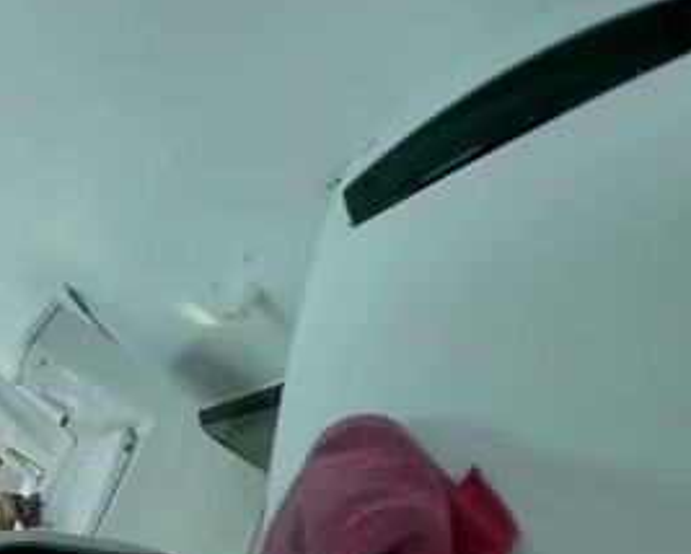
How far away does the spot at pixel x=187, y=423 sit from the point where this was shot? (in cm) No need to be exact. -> 83cm
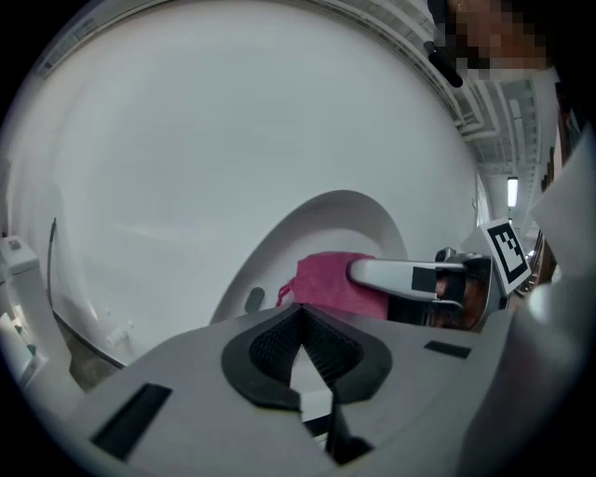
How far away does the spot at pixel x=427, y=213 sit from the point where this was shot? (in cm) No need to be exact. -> 49cm
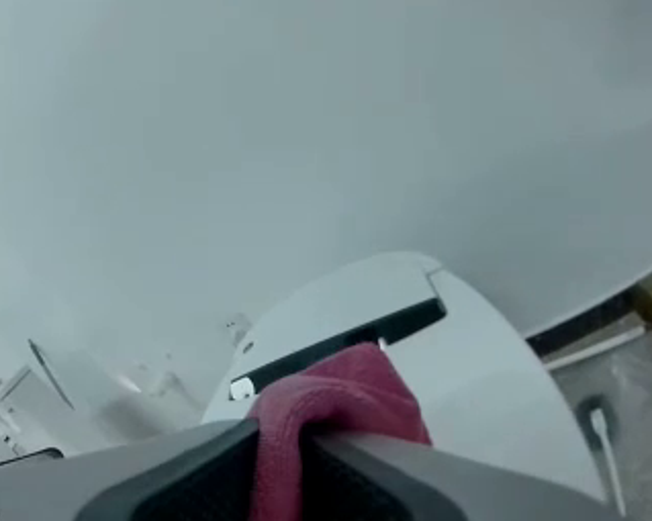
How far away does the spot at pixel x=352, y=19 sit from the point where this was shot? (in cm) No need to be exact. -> 44cm
